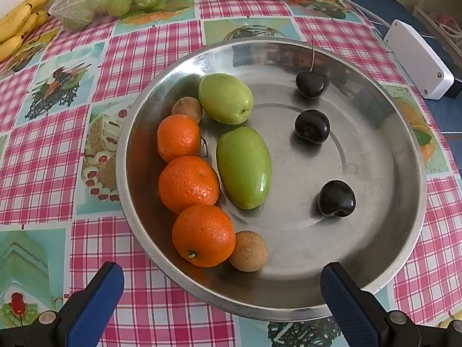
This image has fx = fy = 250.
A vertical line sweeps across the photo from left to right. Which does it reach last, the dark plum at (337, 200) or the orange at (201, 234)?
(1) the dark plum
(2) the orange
1
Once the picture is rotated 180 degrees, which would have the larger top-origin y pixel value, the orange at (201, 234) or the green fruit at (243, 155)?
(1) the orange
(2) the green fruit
2
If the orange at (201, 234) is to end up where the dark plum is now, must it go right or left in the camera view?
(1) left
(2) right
2
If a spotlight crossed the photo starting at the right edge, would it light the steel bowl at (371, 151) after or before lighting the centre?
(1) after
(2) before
2
